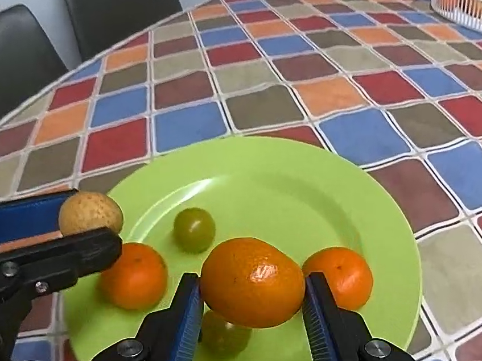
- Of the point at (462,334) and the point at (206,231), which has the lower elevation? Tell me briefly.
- It's the point at (462,334).
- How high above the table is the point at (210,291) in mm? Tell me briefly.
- Its height is 88 millimeters.
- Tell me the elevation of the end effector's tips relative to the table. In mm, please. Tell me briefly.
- The drop is 73 millimeters.
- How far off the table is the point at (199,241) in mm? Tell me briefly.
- Its height is 17 millimeters.
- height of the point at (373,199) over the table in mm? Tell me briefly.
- It's 19 millimeters up.
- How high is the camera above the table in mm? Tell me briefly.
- The camera is at 191 millimeters.
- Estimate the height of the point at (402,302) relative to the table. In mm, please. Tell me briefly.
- Its height is 19 millimeters.
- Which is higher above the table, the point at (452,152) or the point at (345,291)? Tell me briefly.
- The point at (345,291) is higher.
